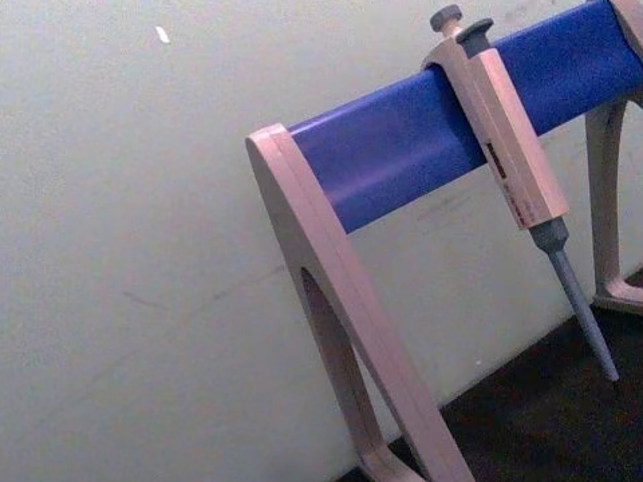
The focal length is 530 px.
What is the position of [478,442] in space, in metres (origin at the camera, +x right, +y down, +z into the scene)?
(0.112, 0.143, 0.369)

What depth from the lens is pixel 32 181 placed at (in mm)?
366

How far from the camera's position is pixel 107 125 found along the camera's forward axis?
37.8 centimetres

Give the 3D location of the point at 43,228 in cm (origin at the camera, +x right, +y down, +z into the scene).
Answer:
(-19.4, -0.9, 36.7)

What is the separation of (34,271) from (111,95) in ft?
0.44

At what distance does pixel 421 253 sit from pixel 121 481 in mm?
291

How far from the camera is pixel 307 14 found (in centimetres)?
41.6

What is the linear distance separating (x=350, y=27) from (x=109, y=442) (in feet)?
1.20

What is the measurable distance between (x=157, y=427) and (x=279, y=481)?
0.355 feet

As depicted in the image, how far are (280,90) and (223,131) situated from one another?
2.20 inches

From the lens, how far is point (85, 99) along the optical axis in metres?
0.37

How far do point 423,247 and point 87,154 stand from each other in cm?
26.9

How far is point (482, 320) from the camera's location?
0.46 metres

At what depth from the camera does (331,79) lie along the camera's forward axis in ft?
1.38

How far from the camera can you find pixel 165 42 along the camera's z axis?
388 mm

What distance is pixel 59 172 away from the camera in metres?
0.37

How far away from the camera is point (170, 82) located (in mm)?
390

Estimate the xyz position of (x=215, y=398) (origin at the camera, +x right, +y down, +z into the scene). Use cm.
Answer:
(-8.0, 11.9, 39.6)
